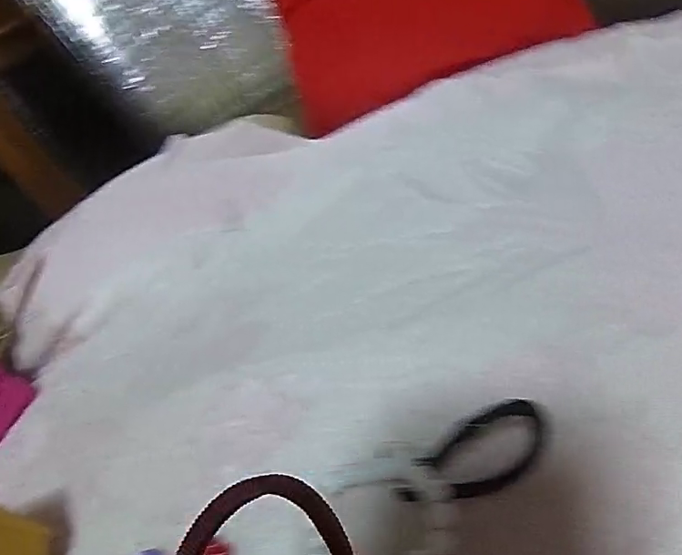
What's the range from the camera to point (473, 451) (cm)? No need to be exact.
about 21 cm

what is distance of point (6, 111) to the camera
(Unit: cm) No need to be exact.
about 86 cm

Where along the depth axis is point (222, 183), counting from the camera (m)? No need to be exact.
about 0.60 m

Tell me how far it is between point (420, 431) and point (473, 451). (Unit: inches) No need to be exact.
about 1 in

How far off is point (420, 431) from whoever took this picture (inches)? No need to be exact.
about 9 in

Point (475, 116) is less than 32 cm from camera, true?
no

